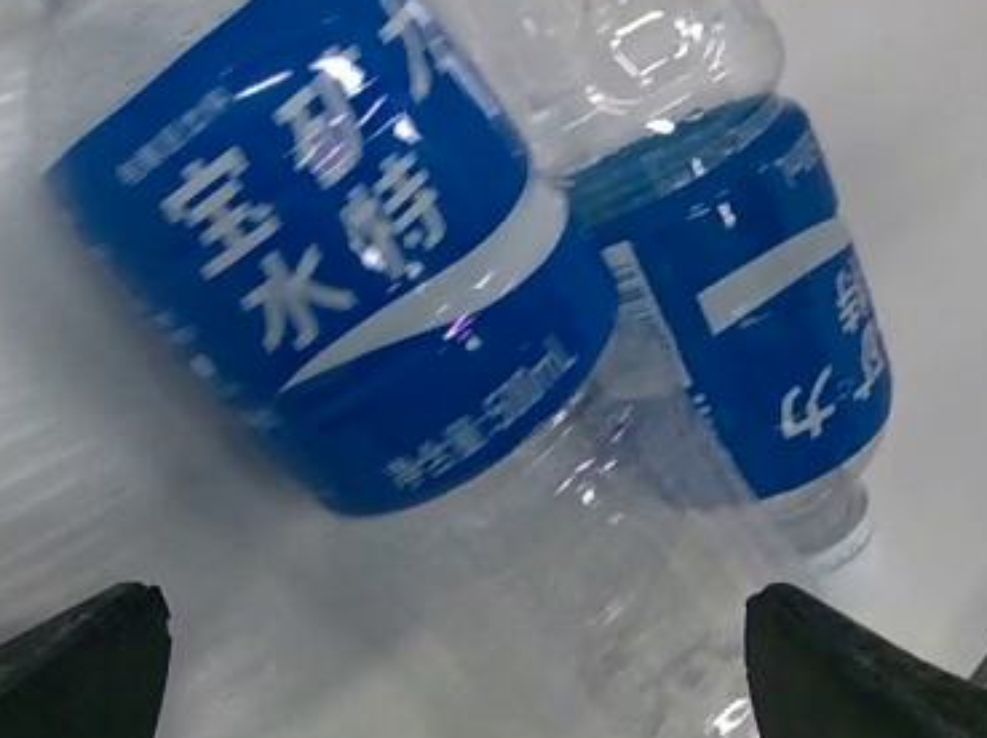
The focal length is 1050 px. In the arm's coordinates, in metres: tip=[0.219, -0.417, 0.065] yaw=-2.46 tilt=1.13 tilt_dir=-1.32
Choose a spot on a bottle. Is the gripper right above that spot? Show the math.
Bottle: pixel (266, 137)
Going straight down, the gripper lands at: (276, 601)
Gap right in the image ≈ -0.036 m
Gap up in the image ≈ 0.057 m
Image right, in the arm's axes = (cos(yaw), sin(yaw)) = (cos(-2.46), sin(-2.46)) = (-0.777, -0.630)
Image up, in the arm's axes = (-sin(yaw), cos(yaw)) = (0.630, -0.777)
Move = gap right · image right + gap up · image up = -0.036 · (-0.777, -0.630) + 0.057 · (0.630, -0.777) = (0.064, -0.022) m
Target = tip + move = (0.219, -0.417) + (0.064, -0.022) = (0.283, -0.439) m
Distance to move = √(0.064² + (-0.022)²) = 0.068 m
Lined up (within 0.02 m)? 0.068 ≥ 0.02, so no
